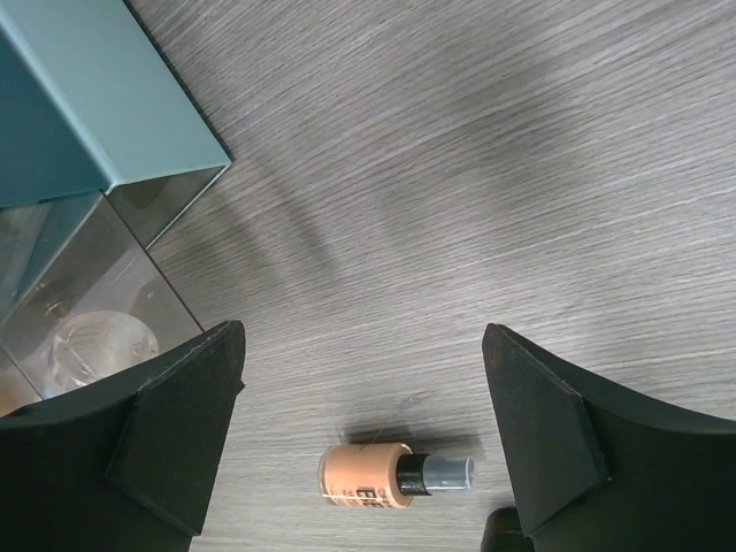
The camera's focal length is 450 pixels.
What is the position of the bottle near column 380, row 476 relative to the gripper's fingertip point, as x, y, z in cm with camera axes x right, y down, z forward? (0.9, 9.8, 10.8)
